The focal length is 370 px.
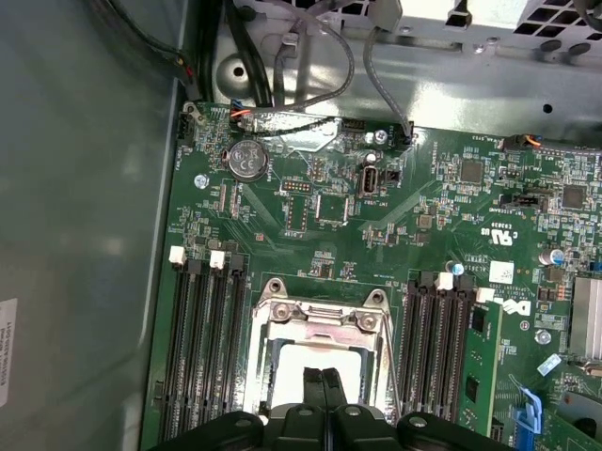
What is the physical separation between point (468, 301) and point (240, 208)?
13.2 centimetres

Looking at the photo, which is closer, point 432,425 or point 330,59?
point 432,425

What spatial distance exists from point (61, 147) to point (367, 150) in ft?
0.47

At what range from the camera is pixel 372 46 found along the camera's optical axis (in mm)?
219

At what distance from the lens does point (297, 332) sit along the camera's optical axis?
0.19 meters

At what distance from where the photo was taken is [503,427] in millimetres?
199

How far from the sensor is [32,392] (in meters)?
0.11

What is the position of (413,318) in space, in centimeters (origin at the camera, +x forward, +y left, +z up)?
(19.8, -6.0, -4.7)

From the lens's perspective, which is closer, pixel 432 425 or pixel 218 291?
pixel 432 425

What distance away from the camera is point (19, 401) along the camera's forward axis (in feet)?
0.35

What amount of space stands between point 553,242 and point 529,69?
105 millimetres

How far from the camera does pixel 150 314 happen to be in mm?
199

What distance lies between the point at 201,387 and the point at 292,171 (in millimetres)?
127

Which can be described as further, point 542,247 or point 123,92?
point 542,247

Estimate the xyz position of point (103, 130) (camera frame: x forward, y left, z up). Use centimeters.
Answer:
(13.6, 7.3, 3.7)

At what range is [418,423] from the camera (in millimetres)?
101

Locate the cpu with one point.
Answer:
(299, 364)

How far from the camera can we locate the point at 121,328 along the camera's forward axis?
0.556ft
